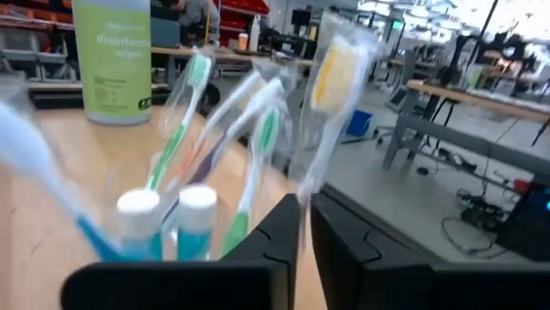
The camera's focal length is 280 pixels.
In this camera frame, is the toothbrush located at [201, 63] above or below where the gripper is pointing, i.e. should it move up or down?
up
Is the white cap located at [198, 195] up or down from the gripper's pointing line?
down
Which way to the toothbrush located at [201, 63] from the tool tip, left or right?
left
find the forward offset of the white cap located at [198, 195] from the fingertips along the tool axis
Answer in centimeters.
approx. 5.3 centimeters
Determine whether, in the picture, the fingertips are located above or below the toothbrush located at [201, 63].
below
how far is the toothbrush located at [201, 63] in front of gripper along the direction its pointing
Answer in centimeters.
approx. 16.1 centimeters
